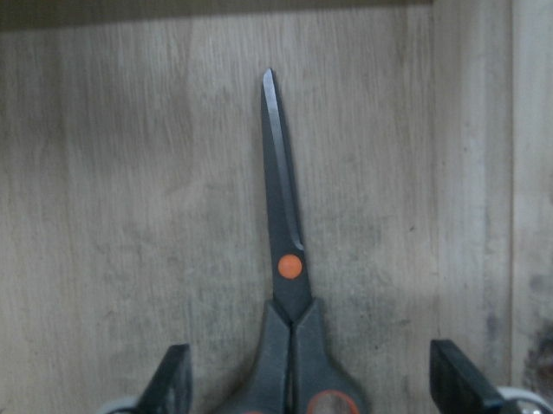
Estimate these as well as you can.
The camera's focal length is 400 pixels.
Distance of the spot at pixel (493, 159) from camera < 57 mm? No.
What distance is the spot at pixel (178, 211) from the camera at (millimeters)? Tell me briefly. The spot at pixel (178, 211) sits 168 mm from the camera.
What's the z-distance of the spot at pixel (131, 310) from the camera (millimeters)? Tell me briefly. In camera coordinates, the spot at pixel (131, 310) has a depth of 172 mm.
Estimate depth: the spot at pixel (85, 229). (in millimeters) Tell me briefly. Along the camera's viewing axis, the spot at pixel (85, 229) is 168 mm out.
